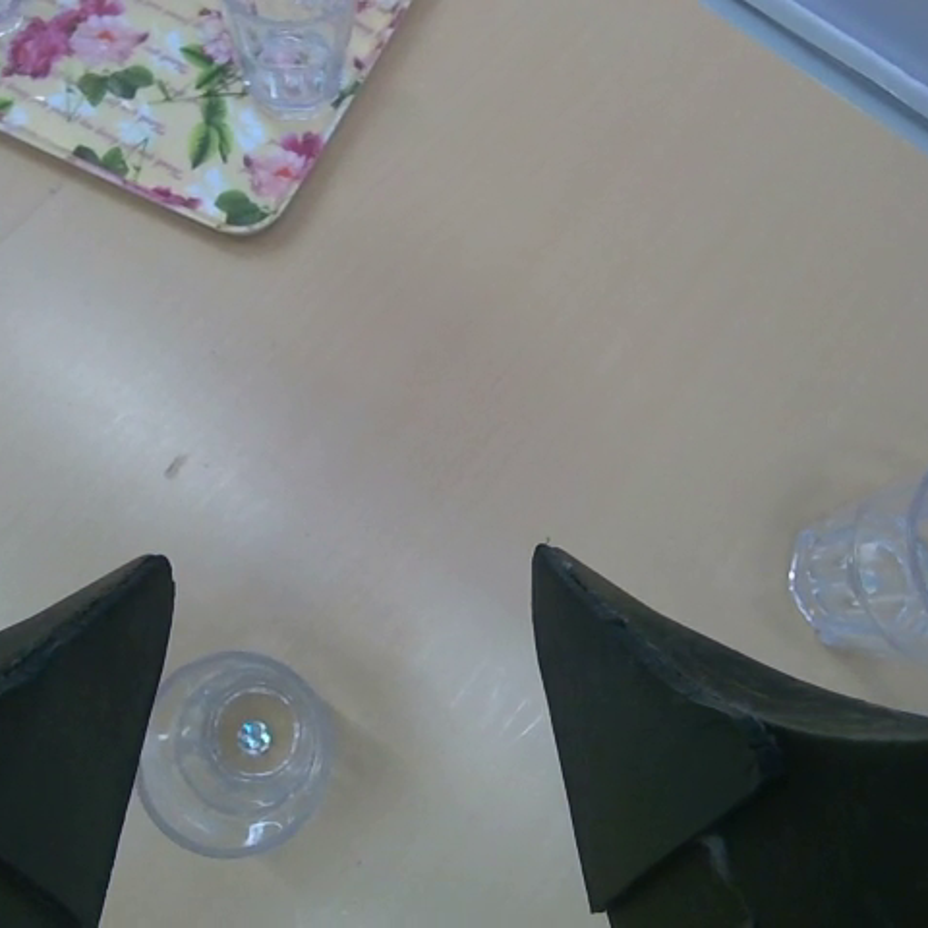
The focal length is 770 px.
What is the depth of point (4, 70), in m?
0.377
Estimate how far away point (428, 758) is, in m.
0.314
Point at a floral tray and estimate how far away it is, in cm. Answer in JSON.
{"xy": [126, 87], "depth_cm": 37.7}
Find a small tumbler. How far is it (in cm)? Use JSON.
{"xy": [289, 39], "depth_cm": 35.7}
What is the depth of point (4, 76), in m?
0.377
